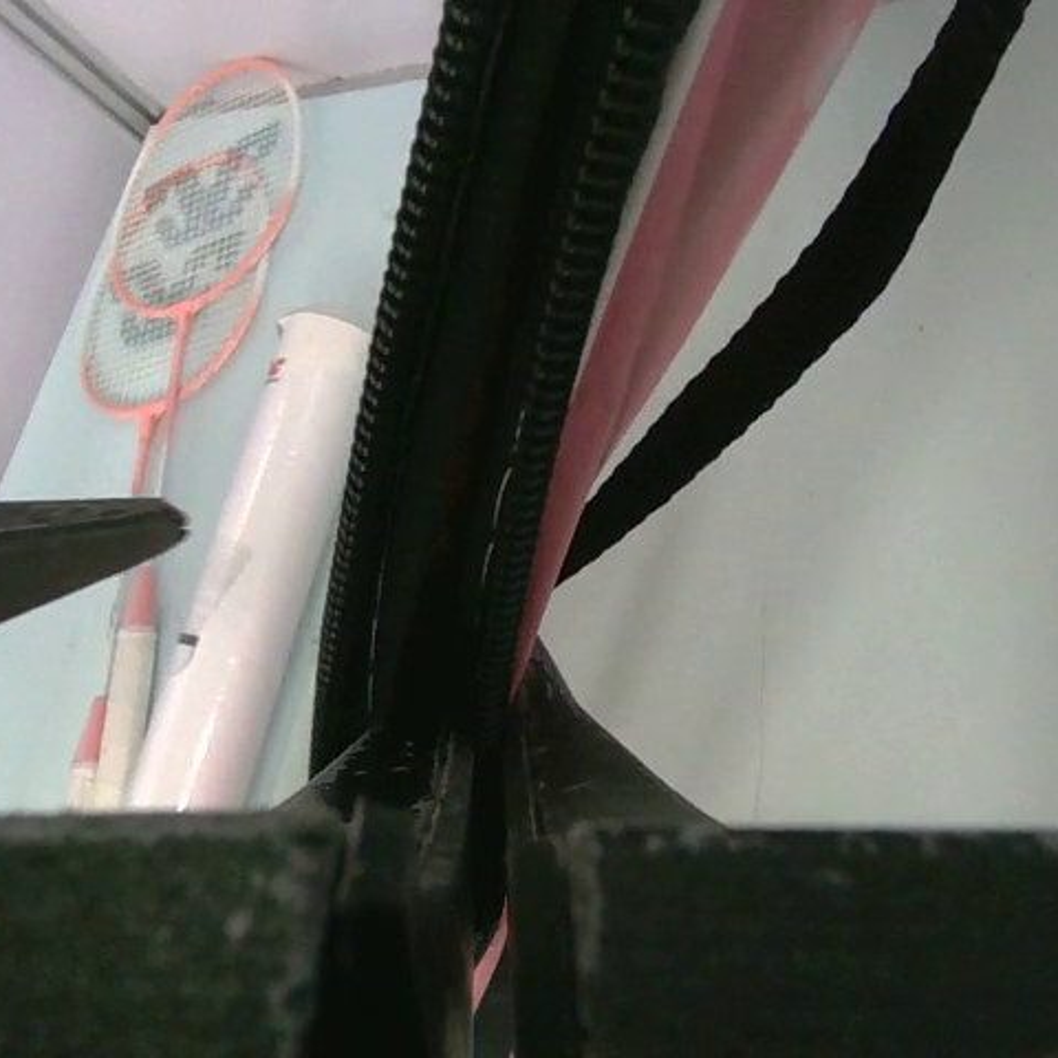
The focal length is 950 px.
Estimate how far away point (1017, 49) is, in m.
0.470
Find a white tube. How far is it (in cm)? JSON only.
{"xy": [208, 726], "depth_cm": 55.7}
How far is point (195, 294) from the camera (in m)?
0.738
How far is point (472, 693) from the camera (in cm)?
10.0
